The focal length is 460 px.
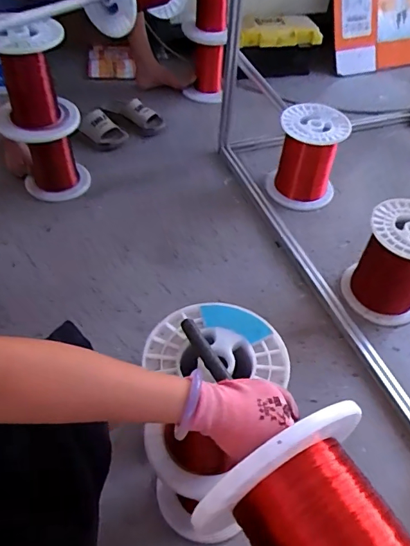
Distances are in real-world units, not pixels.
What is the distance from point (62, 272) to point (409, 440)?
2.979ft

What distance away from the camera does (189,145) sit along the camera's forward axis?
1.523 meters

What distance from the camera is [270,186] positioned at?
147.0 cm

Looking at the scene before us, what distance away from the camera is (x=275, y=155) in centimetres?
152.6

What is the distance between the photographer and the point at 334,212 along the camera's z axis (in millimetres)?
1380

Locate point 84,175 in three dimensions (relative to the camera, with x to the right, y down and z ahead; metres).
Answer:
(-0.362, -0.294, 1.404)

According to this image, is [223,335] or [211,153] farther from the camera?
[211,153]

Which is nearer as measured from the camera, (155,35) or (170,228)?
(170,228)

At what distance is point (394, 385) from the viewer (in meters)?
0.999

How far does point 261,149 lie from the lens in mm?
1530

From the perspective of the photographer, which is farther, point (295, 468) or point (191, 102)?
point (191, 102)

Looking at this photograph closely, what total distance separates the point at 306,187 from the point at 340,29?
0.897m

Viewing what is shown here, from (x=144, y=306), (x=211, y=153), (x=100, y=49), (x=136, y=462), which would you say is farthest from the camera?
(x=100, y=49)

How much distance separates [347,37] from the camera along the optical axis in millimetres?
1904

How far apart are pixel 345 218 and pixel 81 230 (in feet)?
2.505

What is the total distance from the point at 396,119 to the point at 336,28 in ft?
1.583

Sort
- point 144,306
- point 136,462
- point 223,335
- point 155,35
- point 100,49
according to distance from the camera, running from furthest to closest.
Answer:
1. point 100,49
2. point 155,35
3. point 144,306
4. point 136,462
5. point 223,335

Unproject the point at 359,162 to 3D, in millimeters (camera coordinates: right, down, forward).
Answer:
(518, -370, 1540)

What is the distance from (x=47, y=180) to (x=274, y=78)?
1.013m

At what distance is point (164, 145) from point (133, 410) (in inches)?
49.65

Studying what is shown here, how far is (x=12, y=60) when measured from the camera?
3.603 ft

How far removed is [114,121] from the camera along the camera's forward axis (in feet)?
5.140

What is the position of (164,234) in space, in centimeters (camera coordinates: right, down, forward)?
(-11.2, -10.4, 127.0)
